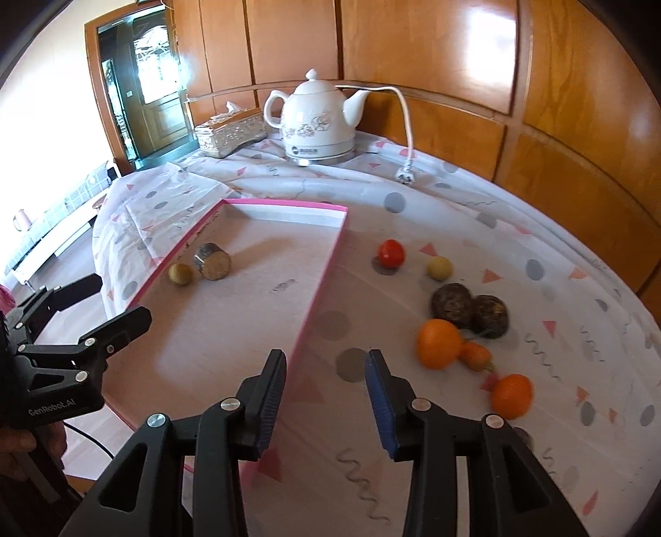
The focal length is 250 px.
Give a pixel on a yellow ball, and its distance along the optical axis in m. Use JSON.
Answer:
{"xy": [181, 274], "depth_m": 0.250}

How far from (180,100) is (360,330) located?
296.1 cm

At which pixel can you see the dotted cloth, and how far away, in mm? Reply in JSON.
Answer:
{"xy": [537, 331], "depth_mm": 207}

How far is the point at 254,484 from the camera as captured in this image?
0.137 m

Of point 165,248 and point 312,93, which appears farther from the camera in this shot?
point 312,93

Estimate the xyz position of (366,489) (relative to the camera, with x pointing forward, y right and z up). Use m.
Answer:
(0.134, 0.029, -0.140)

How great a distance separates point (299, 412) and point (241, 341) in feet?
0.265

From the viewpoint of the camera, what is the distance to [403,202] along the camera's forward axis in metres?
0.325

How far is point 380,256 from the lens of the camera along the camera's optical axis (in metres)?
0.260

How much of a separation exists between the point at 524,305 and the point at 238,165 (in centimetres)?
56.9

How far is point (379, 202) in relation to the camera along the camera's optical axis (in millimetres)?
337

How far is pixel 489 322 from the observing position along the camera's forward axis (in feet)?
0.648

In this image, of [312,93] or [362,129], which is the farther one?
[362,129]

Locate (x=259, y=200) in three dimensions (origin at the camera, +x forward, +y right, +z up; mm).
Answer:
(316, -86, 117)

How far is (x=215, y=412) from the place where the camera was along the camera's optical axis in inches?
2.75

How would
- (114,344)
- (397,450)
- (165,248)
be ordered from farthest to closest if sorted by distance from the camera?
(165,248), (114,344), (397,450)

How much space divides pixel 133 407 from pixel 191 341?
0.091 metres

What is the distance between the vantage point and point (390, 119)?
43.1 centimetres

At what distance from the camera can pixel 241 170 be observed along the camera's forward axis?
1.532ft
